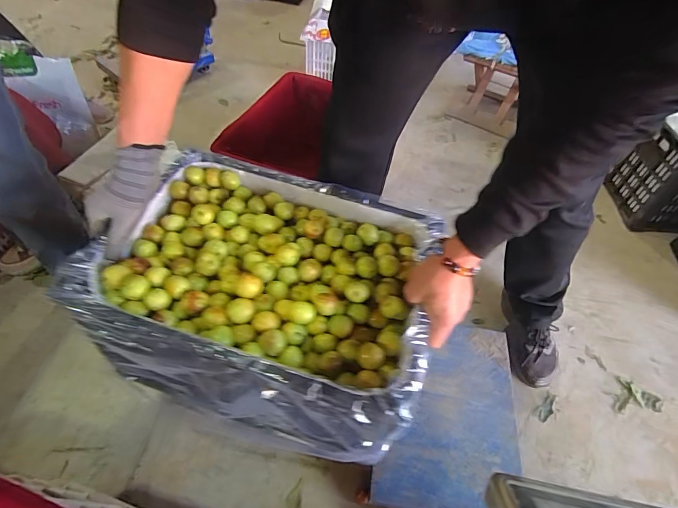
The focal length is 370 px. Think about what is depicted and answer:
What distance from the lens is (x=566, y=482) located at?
800 millimetres

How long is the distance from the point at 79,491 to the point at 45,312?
0.662m

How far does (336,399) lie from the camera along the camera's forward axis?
0.440m

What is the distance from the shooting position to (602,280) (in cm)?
113.0

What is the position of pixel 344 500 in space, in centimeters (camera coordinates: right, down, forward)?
(1.2, 50.0, 76.1)

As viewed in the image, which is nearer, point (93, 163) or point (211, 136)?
point (93, 163)

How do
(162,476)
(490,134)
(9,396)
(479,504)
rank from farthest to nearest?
(490,134) > (9,396) > (162,476) > (479,504)

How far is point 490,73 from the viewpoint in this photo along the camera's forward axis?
1.567 meters

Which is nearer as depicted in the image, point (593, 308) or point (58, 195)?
point (58, 195)

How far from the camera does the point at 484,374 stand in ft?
2.791

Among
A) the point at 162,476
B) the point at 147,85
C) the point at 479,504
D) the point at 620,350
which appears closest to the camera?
the point at 147,85

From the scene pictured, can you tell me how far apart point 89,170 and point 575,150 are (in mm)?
1113

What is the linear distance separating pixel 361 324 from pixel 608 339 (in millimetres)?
828

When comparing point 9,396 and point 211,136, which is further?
point 211,136

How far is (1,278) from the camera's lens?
1.066 metres

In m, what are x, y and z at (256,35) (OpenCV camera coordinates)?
(-0.442, -1.170, 2.006)

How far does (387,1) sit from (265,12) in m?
1.877

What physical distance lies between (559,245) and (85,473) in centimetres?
104.2

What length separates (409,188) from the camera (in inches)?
52.68

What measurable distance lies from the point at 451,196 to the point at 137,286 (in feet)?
3.469

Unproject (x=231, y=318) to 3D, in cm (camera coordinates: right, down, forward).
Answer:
(-15.1, 9.0, 52.5)

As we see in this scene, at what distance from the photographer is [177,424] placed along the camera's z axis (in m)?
0.829

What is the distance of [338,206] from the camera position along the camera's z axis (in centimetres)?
66.6
